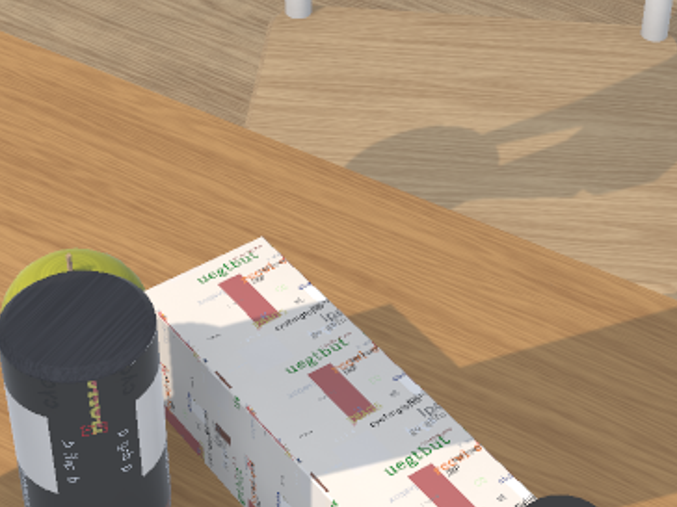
**Question:** How far does the camera sit from the spot at pixel <54, 125> (centimetres)?
**Answer:** 101.7 centimeters

**Question:** Which one is closer up, the can @ <86, 413> or the spot at pixel <581, 88>?
**Answer:** The can @ <86, 413>

**Question:** I want to know how far the spot at pixel <389, 448> is from the camera. Measure in centimetres.
**Answer:** 73.6 centimeters

**Question:** What is the distance between the can @ <86, 413> and the spot at pixel <127, 212>, measured point to point (centimetres)?
**Answer:** 26.2 centimeters

**Question:** Please compare the spot at pixel <127, 212> and the spot at pixel <411, 103> and say which is nearer to the camera.
**Answer:** The spot at pixel <127, 212>

**Question:** Distance of the spot at pixel <127, 407> from the lens (centimetres)?
**Answer:** 72.1 centimeters

**Question:** I'd like the distance from the camera to the spot at pixel <304, 496>. Measure in centimetres.
**Answer:** 73.8 centimeters

